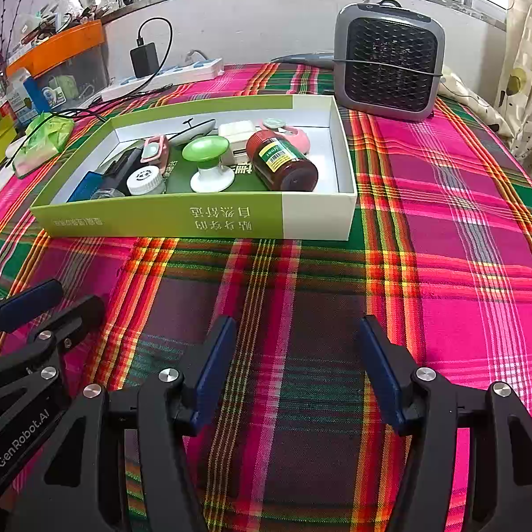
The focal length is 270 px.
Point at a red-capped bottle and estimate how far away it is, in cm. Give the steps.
Location: (279, 164)
Endpoints: (264, 183), (295, 148)
Apparent size = √((295 - 264)² + (183 - 148)²) = 47 px
Real size ≈ 2.9 cm
Distance = focal length × real size / apparent size = 270 × 2.9 / 47 = 16.7 cm
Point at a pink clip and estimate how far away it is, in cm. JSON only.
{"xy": [159, 158], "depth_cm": 18.9}
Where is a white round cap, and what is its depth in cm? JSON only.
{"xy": [146, 178], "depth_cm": 16.7}
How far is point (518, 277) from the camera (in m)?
0.14
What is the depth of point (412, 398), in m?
0.07
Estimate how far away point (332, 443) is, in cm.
9.2
